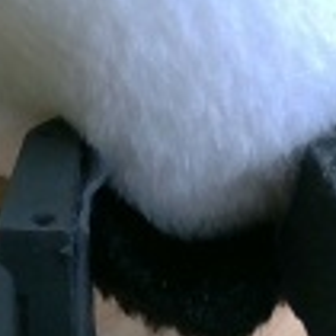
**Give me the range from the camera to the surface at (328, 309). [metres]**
0.086 metres

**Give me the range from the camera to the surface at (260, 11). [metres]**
0.094 metres

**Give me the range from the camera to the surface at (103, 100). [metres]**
0.088 metres

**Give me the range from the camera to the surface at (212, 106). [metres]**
0.088 metres

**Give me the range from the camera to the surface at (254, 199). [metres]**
0.097 metres

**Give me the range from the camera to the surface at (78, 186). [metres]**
0.084 metres

